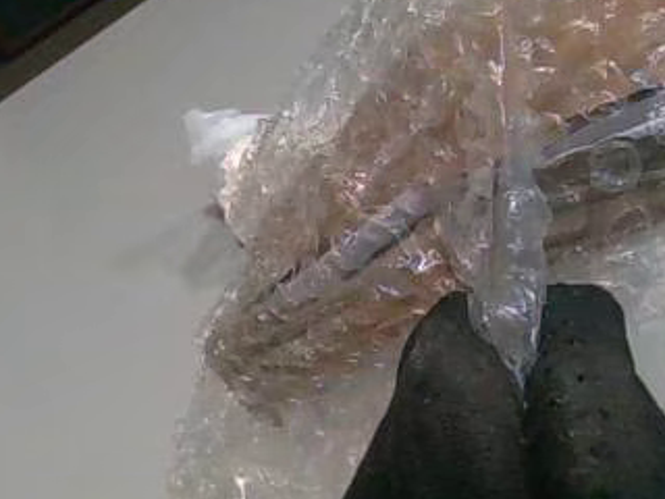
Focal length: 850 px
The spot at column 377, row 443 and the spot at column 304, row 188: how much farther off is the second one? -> 4.8 cm.
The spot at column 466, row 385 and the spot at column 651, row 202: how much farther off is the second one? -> 2.0 cm.
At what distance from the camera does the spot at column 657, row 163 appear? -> 9.0 cm.
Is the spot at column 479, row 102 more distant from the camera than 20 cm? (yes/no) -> No.
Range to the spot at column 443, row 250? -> 10.2 cm.
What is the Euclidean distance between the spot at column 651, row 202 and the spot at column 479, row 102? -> 2.3 cm.
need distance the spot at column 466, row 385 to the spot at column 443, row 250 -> 2.9 cm.
